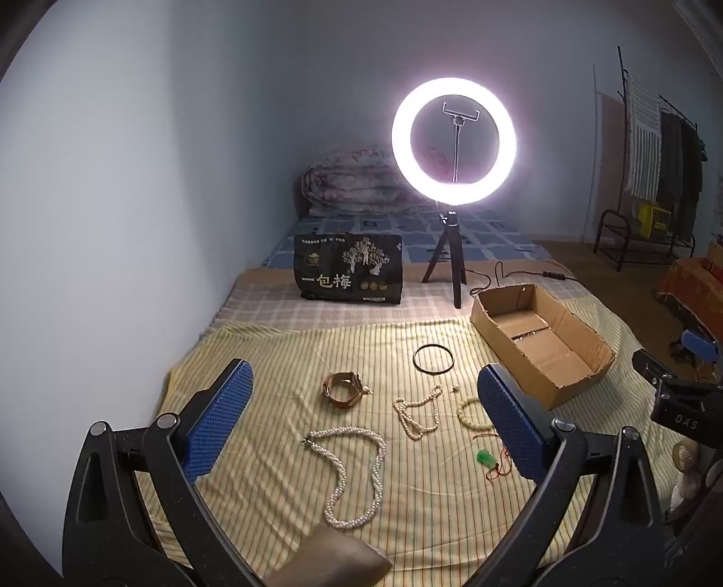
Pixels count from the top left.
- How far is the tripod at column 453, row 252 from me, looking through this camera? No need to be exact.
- approx. 57 cm
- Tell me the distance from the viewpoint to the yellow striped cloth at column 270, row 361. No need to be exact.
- approx. 45 cm
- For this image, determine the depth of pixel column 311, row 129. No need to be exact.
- approx. 150 cm
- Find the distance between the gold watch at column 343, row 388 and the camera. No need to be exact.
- approx. 40 cm
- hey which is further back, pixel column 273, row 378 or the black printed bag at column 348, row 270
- the black printed bag at column 348, row 270
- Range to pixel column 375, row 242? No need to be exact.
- approx. 57 cm
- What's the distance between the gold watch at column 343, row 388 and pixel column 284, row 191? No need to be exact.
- approx. 93 cm
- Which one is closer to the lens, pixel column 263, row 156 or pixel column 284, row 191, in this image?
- pixel column 263, row 156
